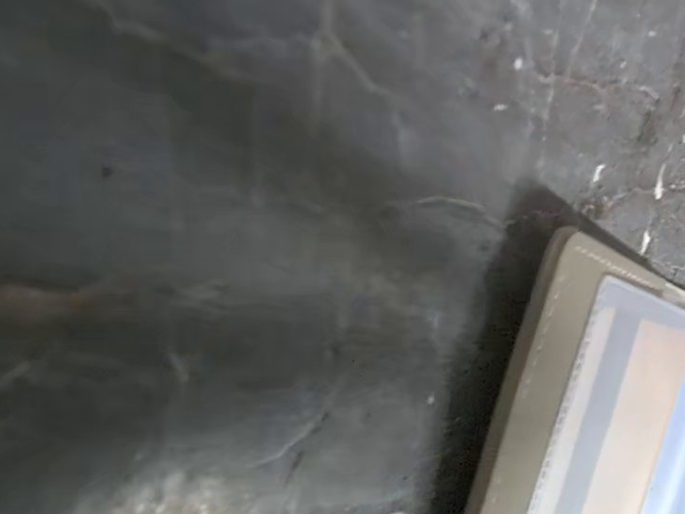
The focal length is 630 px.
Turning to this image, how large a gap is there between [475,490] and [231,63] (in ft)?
0.245

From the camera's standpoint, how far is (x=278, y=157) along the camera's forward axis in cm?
8.2

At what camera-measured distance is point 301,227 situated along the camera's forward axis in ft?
0.282

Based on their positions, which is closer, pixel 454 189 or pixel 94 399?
pixel 94 399

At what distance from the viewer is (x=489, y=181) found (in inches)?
4.09

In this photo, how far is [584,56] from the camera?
11.3 centimetres

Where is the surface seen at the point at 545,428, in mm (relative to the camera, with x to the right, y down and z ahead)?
(38, 30, 113)

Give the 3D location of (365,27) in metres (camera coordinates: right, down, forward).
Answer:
(0.004, -0.027, 0.086)

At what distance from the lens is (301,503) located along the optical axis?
9.4cm

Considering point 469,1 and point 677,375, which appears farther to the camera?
point 677,375

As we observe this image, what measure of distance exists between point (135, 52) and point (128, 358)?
30 millimetres

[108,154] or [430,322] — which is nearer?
[108,154]

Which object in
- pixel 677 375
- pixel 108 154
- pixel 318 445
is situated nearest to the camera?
pixel 108 154

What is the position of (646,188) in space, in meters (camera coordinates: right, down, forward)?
(0.070, -0.016, 0.136)

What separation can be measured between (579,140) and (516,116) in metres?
0.020

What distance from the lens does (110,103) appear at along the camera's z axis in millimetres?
72

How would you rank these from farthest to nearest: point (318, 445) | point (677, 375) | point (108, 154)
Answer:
point (677, 375) → point (318, 445) → point (108, 154)

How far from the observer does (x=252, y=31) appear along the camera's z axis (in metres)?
0.078

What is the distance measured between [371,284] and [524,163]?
0.036 metres

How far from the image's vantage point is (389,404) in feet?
0.328

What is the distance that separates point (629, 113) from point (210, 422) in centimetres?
9.9

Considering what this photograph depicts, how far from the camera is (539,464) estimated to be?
4.52 inches

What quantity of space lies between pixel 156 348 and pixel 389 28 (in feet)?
0.154
